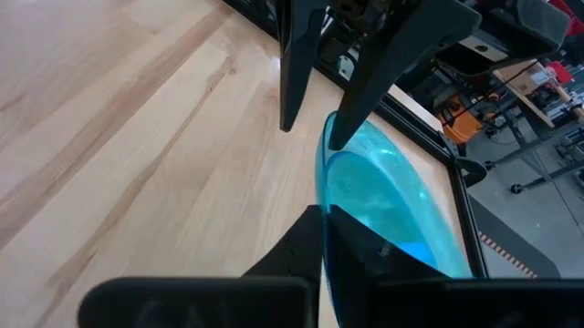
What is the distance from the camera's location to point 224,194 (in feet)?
0.960

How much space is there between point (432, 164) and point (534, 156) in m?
3.805

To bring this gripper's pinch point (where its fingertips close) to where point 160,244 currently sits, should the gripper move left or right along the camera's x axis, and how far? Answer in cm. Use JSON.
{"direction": "left", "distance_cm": 11.7}

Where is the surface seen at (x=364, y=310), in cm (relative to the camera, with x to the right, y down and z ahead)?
(1.6, 3.2, 6.5)

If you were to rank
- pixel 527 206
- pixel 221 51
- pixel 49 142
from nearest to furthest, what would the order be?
pixel 49 142
pixel 221 51
pixel 527 206

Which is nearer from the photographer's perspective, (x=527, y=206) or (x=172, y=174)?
(x=172, y=174)

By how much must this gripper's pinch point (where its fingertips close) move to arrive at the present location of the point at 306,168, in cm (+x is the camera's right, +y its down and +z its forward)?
(0.5, -1.5, 27.1)

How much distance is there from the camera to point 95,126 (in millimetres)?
256

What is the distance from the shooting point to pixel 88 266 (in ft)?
0.660

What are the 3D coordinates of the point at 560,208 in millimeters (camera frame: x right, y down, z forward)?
(3821, 609, 4187)

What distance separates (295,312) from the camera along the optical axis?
0.116 ft

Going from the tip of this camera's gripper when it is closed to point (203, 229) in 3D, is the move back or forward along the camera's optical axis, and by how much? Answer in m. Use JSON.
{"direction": "forward", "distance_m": 0.153}

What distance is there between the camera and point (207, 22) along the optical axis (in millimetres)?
429

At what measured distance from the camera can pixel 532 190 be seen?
12.662 ft

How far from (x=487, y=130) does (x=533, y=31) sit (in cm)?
443.3

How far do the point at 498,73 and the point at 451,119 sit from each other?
0.517 metres

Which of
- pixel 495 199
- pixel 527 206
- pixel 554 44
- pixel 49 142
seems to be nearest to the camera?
pixel 554 44

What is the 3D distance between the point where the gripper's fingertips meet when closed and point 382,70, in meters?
0.068

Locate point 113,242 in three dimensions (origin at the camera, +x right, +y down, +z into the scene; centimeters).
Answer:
(-13.4, 5.7, 21.7)

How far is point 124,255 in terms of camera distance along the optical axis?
0.217 metres

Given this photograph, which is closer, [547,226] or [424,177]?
[424,177]

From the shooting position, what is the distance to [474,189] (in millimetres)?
2869

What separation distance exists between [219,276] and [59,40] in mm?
270

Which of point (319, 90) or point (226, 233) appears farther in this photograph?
point (319, 90)

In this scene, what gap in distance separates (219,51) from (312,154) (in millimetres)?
192

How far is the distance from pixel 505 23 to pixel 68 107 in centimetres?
31.7

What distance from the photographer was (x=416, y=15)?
0.119 m
